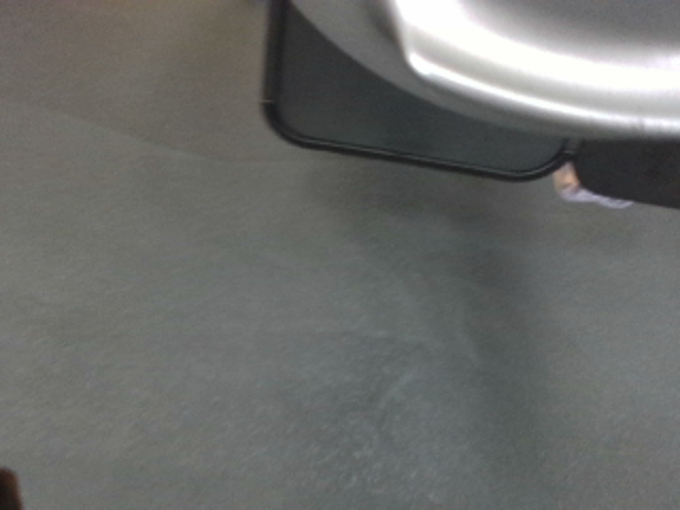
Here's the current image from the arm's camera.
Camera-wise, the surface at x=317, y=347 or the surface at x=198, y=474, which is closer?
From the camera's viewpoint, the closer of the surface at x=317, y=347 and the surface at x=198, y=474 is the surface at x=198, y=474.

Let me know the depth of the surface at x=115, y=440. Measure in centimeters.
The surface at x=115, y=440 is at a depth of 26.4 centimetres.

Find the depth of the surface at x=664, y=460. Measure in centimeters.
The surface at x=664, y=460 has a depth from the camera of 29.6 centimetres.

